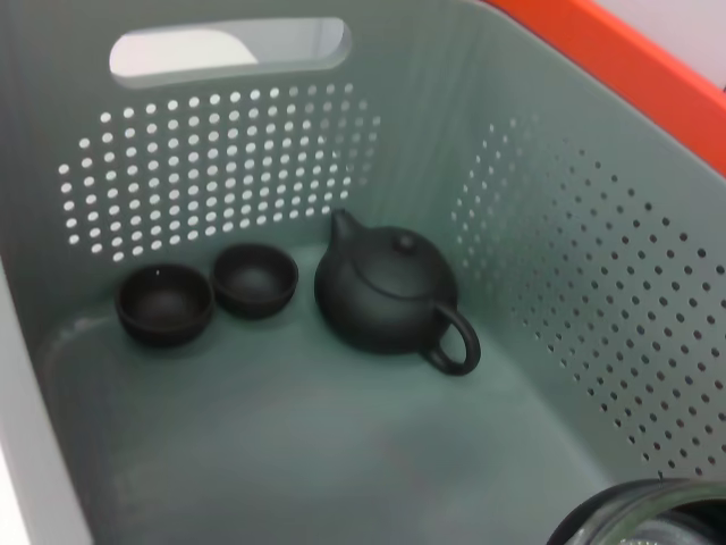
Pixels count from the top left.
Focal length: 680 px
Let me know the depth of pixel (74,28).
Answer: 10.6 inches
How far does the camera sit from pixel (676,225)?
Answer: 11.4 inches
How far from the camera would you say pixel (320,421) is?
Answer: 13.6 inches
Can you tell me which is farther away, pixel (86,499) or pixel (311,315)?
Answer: pixel (311,315)
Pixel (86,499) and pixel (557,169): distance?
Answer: 10.2 inches
